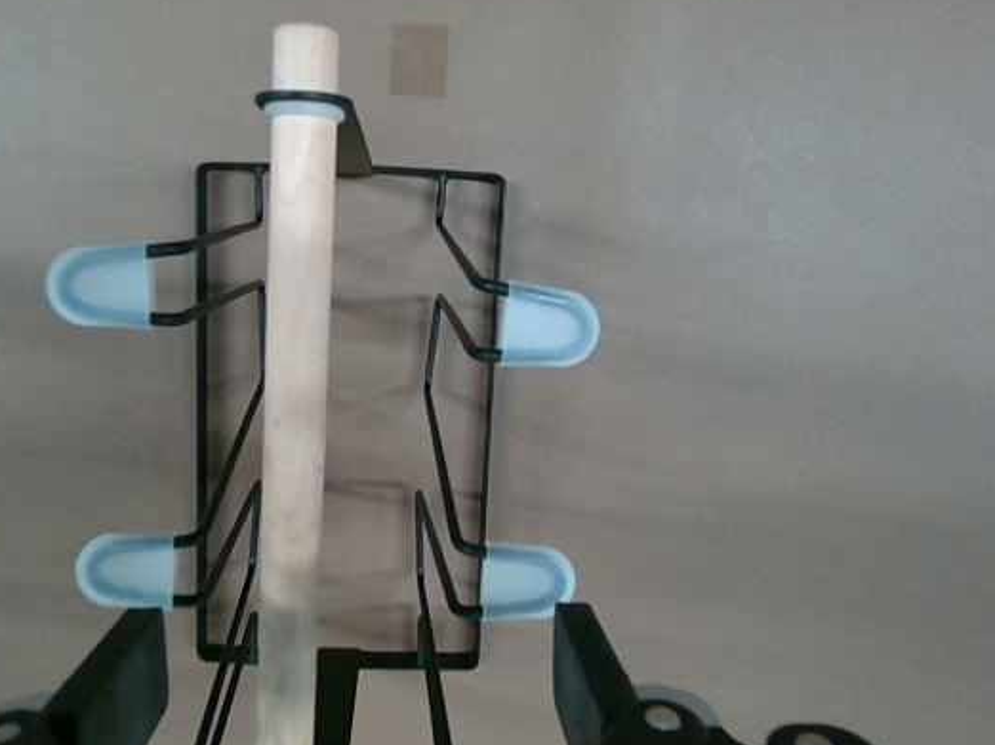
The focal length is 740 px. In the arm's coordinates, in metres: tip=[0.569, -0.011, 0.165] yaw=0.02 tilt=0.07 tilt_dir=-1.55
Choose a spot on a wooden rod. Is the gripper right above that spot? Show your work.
Wooden rod: at (307, 48)
Where the gripper would land: (385, 422)
Offset right in the image ≈ -0.007 m
Offset up in the image ≈ 0.123 m
Image right, in the arm's axes = (cos(yaw), sin(yaw)) = (cos(0.02), sin(0.02)) = (1.000, 0.020)
Image up, in the arm's axes = (-sin(yaw), cos(yaw)) = (-0.020, 1.000)
Move = offset right * image right + offset up * image up = -0.007 * (1.000, 0.020) + 0.123 * (-0.020, 1.000) = (-0.009, 0.123) m
Target = tip + move = (0.569, -0.011) + (-0.009, 0.123) = (0.560, 0.112) m
Length of the move = sqrt((-0.009)^2 + 0.123^2) = 0.123 m
Lined up (within 0.02 m)? 0.123 >= 0.02, so no
